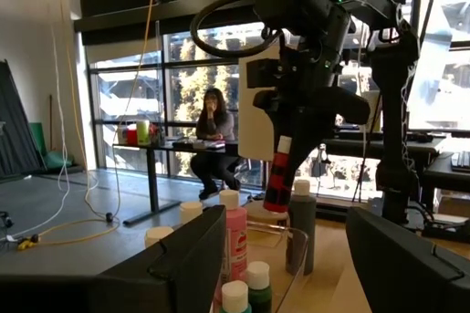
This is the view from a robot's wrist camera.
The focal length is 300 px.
Q1. Would a 3 inches advance of the TCP along its approach vector fall short of the bottle at pixel <258, 268>? (Y/N)
A1. Y.

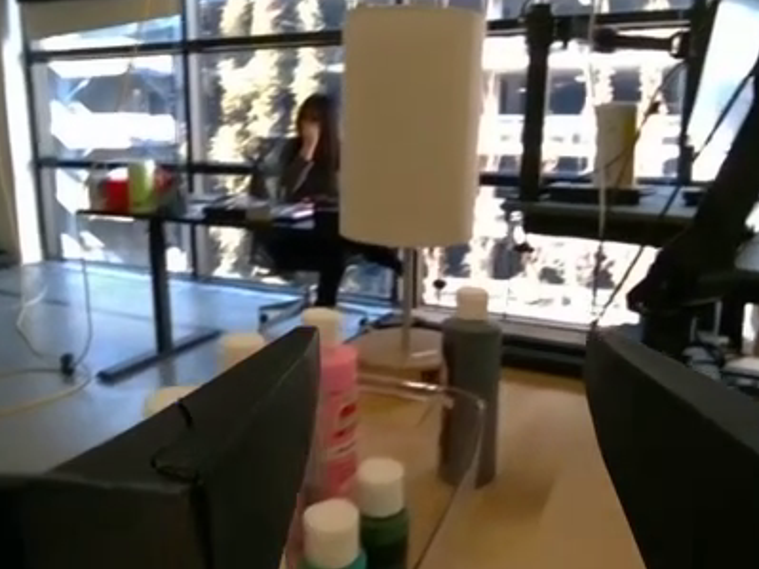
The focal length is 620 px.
Q2. Would a 7 inches advance of the TCP along its approach vector fall short of the grey bottle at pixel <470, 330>? (Y/N)
A2. Y.

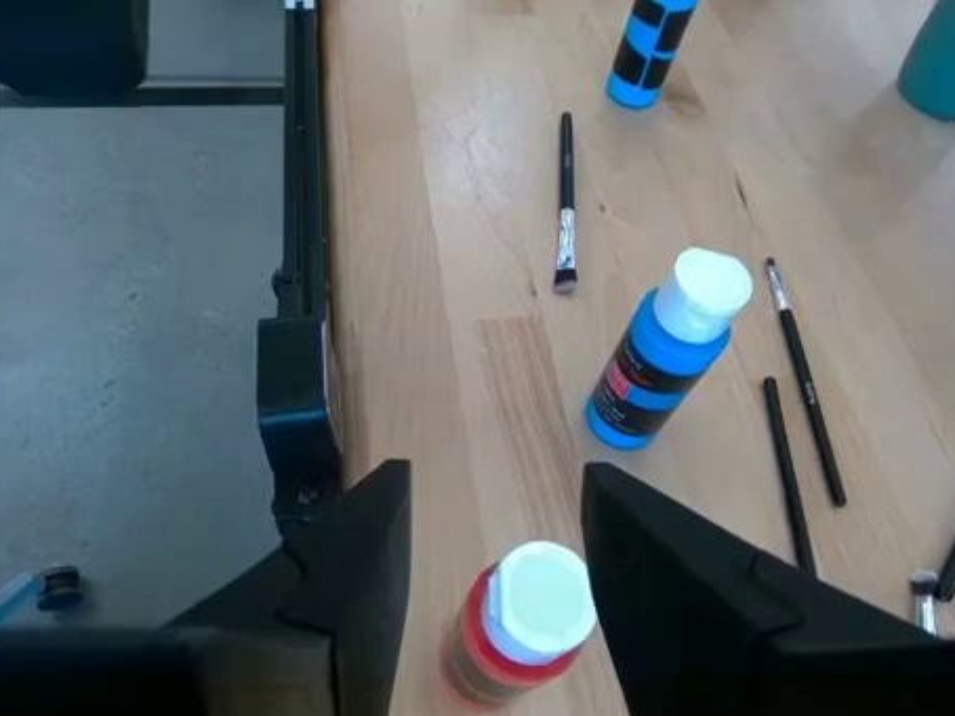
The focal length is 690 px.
Q3. Would a 12 inches advance of the TCP along its approach vector fall short of the blue bottle at pixel <676, 340>? (Y/N)
A3. N.

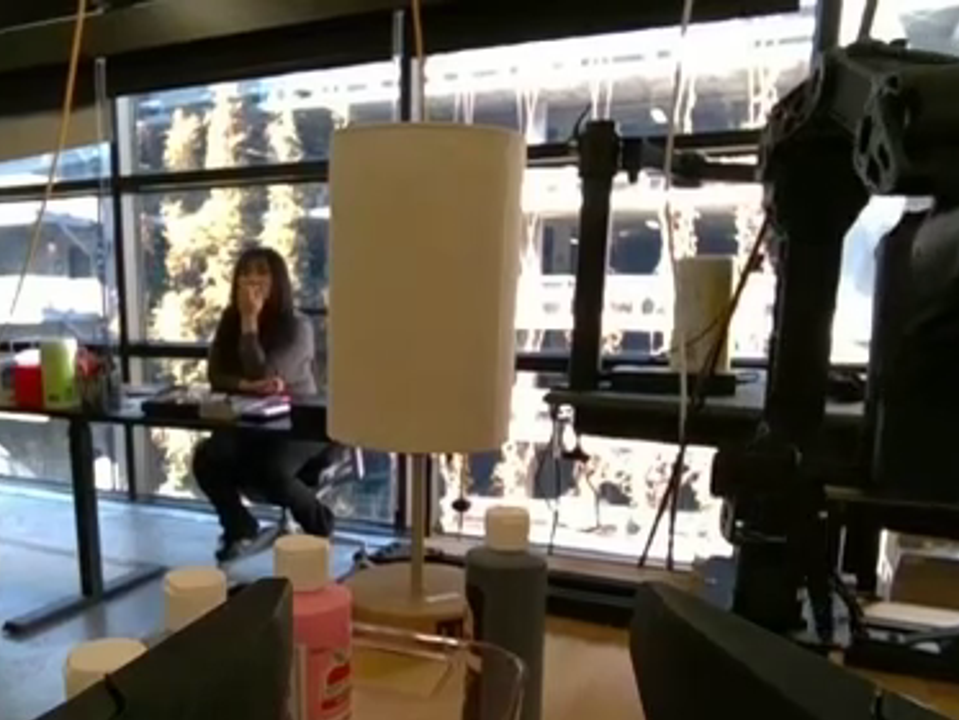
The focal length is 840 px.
Q4. Would a 32 inches advance of the TCP along its approach vector fall short of the bottle at pixel <505, 567>? (Y/N)
A4. N.

